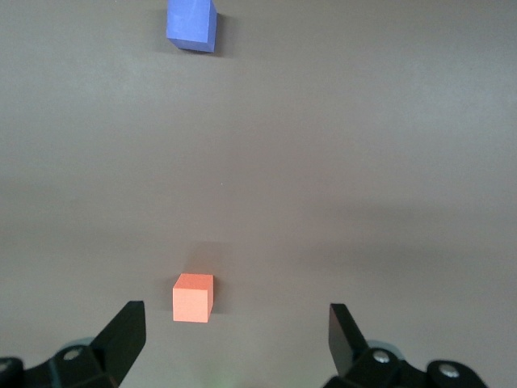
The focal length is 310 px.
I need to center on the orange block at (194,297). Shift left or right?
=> left
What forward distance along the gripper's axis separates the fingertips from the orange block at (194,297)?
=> Approx. 352 millimetres.
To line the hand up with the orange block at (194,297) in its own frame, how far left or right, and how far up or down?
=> 99 millimetres to the left, 156 millimetres down.
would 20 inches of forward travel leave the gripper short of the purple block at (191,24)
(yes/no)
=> No.
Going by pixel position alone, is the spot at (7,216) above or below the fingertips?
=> Above.
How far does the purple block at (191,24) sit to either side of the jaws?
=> 83 millimetres to the left.
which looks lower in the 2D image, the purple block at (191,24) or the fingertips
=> The fingertips.
